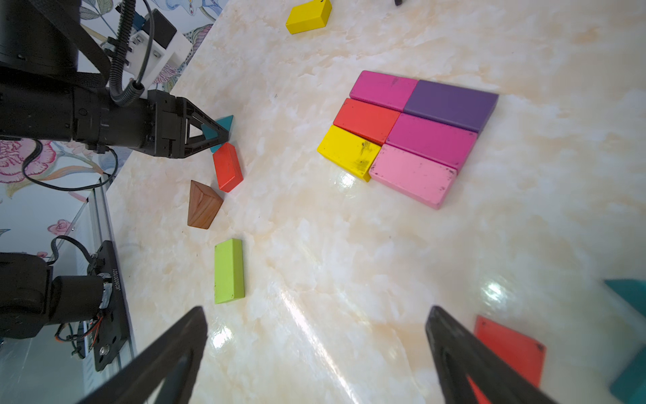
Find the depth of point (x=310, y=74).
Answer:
That's 290 mm.
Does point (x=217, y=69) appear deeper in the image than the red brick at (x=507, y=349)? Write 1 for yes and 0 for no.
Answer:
1
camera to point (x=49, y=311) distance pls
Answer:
About 309 mm from the camera.
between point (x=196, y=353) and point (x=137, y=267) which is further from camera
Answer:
Point (x=137, y=267) lies farther out.
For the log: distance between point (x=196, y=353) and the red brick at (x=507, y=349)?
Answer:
Straight line: 161 mm.
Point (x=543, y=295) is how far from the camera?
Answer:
137 mm from the camera.
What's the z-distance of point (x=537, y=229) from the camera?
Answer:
Depth: 146 mm.
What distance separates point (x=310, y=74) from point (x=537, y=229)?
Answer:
~266 mm
